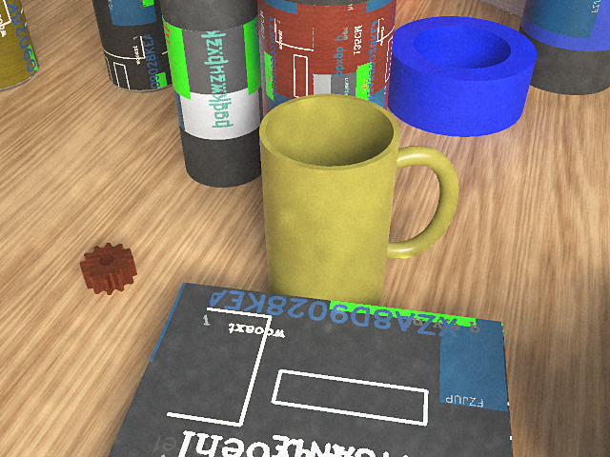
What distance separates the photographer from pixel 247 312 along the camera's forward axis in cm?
33.1

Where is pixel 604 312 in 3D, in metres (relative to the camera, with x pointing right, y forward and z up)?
(0.169, 0.366, -0.048)

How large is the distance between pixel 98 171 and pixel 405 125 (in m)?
0.24

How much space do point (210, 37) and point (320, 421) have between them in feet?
0.75

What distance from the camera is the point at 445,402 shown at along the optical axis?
290mm

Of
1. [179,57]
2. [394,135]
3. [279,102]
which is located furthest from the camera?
[179,57]

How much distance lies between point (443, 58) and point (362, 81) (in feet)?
0.78

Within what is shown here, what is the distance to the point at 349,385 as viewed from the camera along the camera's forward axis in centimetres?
29.7

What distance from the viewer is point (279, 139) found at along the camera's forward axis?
334mm

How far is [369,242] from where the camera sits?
0.32 meters

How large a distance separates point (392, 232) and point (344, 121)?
4.07 inches

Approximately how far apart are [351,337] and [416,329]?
0.03 m

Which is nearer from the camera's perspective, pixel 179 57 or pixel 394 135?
pixel 394 135

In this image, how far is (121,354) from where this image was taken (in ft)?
1.13

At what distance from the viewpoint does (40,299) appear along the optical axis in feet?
1.23

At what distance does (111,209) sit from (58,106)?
155 millimetres

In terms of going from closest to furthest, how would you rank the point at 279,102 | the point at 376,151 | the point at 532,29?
the point at 376,151 → the point at 279,102 → the point at 532,29

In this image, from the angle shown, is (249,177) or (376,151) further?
(249,177)

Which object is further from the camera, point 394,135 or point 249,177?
point 249,177

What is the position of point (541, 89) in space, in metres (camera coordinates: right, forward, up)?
(0.203, 0.556, 0.119)

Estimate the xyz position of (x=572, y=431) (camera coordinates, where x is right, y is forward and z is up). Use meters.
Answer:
(0.128, 0.309, -0.097)

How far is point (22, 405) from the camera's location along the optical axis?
0.32 metres

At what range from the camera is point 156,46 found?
0.53 m
